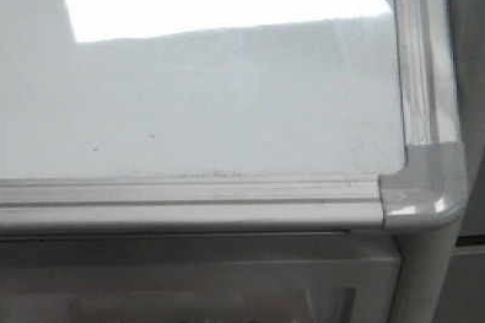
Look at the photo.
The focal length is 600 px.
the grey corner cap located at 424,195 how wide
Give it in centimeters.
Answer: 3.1 centimeters
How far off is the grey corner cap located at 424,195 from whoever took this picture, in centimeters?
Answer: 22.4 centimeters
